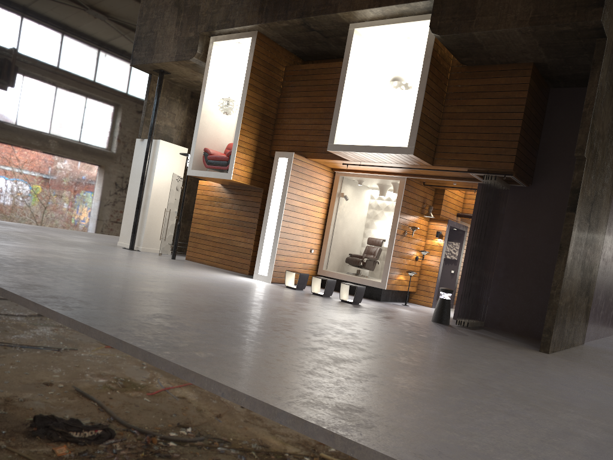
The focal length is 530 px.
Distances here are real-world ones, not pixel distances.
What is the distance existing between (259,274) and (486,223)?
5244 millimetres

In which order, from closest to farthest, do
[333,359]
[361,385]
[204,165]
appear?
[361,385]
[333,359]
[204,165]

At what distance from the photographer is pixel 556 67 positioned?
32.1 ft

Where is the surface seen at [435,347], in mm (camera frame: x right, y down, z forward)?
(1735, 1226, 7131)

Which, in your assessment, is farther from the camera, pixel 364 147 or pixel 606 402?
pixel 364 147

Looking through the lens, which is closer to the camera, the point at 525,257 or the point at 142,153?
the point at 525,257

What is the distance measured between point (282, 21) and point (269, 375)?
9.61 metres

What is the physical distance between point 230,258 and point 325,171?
336 cm

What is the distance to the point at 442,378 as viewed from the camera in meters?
5.22

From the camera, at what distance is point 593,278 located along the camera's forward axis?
1090 centimetres

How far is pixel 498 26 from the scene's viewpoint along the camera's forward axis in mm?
8725

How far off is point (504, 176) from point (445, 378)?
588 centimetres

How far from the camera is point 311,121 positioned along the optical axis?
12672 millimetres

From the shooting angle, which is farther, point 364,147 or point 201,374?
point 364,147

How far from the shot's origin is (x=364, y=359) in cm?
547

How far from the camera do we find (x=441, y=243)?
44.7 feet

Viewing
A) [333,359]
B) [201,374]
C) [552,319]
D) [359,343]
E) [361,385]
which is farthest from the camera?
[552,319]

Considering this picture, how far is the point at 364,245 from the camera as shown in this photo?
48.9ft

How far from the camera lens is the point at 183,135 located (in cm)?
1651

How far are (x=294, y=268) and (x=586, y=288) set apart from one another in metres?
6.36

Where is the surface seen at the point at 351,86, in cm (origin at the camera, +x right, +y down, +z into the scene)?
(96, -361, 1126)

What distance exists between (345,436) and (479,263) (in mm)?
7818

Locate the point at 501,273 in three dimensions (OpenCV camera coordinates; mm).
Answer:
(4086, 354, 11120)
